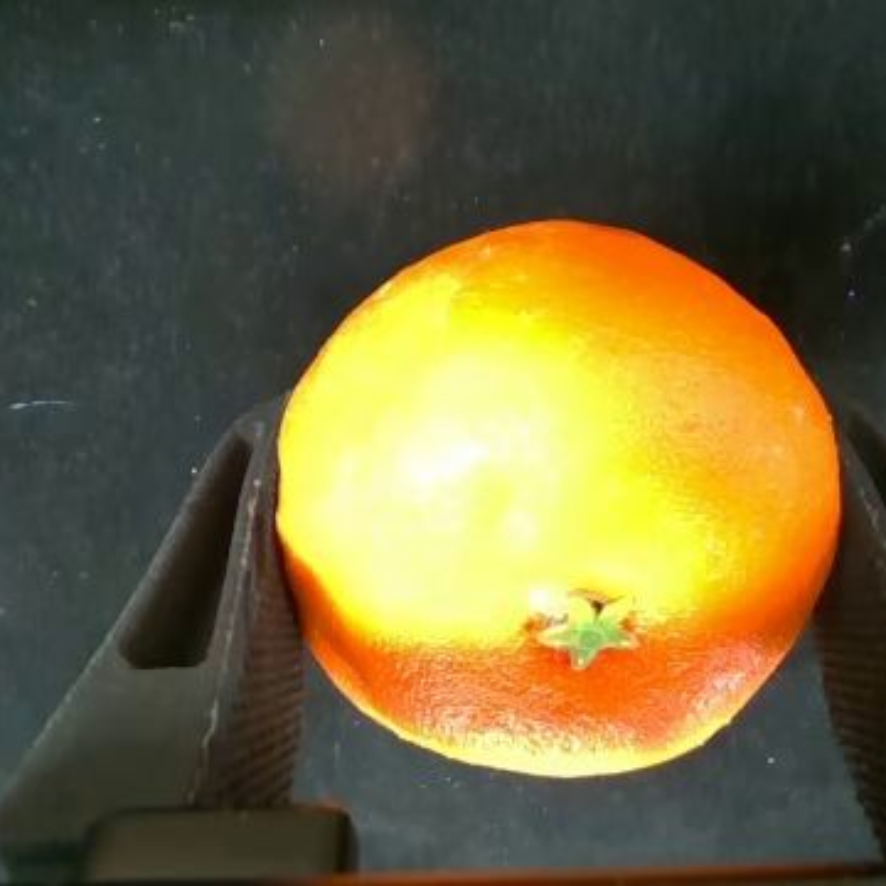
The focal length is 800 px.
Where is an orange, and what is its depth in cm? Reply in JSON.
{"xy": [557, 495], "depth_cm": 7.5}
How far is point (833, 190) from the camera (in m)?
0.116
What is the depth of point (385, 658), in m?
0.086
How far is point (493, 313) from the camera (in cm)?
8.0
